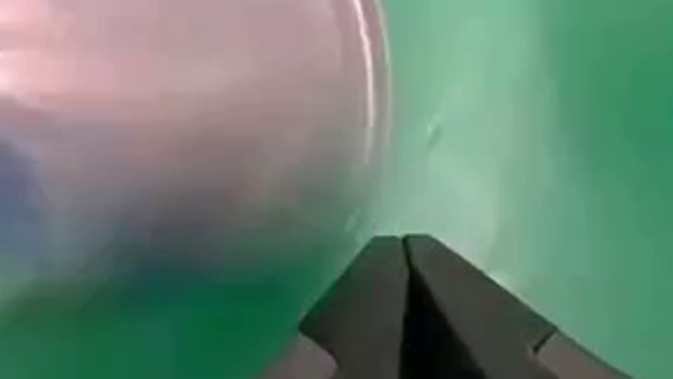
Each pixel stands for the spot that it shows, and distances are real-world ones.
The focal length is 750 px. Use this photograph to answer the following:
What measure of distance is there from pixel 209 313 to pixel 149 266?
0.48 inches

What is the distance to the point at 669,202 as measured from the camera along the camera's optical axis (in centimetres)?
11.7

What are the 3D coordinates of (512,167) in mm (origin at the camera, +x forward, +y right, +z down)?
(120, 28, -4)

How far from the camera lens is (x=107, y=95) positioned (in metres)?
0.124

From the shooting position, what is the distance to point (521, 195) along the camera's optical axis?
0.118 m

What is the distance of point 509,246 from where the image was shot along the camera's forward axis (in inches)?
4.53

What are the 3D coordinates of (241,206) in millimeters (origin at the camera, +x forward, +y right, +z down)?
(123, -15, 3)

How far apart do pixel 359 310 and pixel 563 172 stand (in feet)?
0.178

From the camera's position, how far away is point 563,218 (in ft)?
0.381

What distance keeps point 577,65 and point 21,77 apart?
0.092 m

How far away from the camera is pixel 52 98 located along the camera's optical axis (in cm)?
12.3

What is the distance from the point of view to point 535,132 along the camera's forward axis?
0.398 feet

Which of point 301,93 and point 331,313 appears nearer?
point 331,313

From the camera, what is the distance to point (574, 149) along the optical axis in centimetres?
12.0

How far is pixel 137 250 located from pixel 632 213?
3.09 inches

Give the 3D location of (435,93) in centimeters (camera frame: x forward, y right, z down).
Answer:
(12.5, 1.7, -1.6)

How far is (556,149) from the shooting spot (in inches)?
4.73

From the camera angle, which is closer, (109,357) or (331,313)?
(331,313)

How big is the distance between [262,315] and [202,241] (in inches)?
0.60
